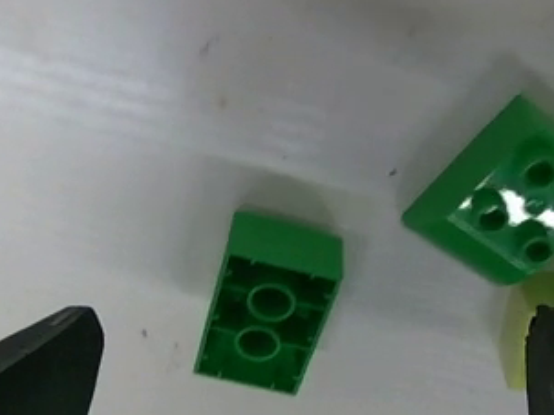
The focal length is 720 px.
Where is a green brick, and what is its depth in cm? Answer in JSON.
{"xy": [282, 273], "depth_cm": 19.4}
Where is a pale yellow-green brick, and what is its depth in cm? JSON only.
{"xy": [549, 287], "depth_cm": 20.7}
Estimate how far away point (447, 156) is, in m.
0.192
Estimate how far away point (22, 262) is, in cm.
21.6
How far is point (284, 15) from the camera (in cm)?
17.2
